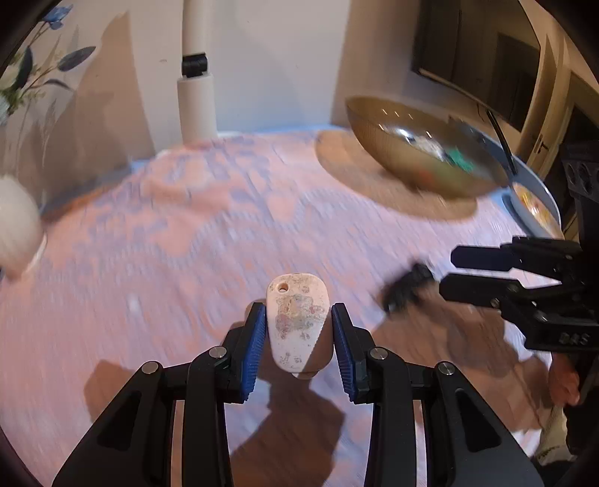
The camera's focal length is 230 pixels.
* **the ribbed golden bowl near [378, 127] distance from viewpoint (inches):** 8.0
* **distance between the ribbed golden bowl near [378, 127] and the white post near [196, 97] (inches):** 8.1
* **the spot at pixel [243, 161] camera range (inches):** 9.3
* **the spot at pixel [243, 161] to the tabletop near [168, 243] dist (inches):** 4.8
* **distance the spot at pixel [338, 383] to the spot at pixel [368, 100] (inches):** 15.3
